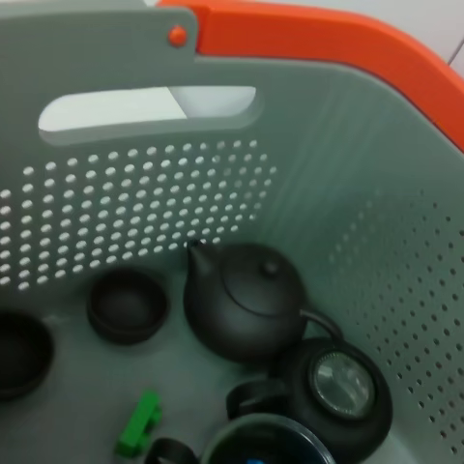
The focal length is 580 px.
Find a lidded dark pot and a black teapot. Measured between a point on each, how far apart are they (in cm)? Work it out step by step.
Lidded dark pot: pixel (337, 388), depth: about 33.7 cm
Black teapot: pixel (244, 303), depth: about 33.8 cm
Difference across the image: about 7.3 cm
Depth difference = 33.8 - 33.7 = 0.1 cm
Total distance = sqrt(difference across the image^2 + depth difference^2) = sqrt(7.3^2 + 0.1^2) = 7.3 cm
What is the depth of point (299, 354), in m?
0.346
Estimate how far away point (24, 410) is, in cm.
30.6
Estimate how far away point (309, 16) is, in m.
0.283
